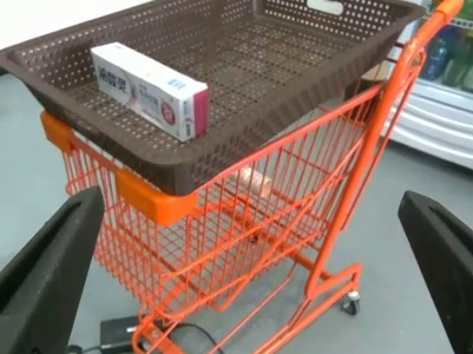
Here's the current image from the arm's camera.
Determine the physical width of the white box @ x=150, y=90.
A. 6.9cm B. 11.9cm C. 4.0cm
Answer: A. 6.9cm
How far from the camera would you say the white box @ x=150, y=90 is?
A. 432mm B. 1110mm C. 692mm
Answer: A. 432mm
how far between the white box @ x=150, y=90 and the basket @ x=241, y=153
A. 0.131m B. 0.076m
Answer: A. 0.131m
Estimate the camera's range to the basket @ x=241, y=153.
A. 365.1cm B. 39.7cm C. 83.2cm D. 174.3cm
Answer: B. 39.7cm
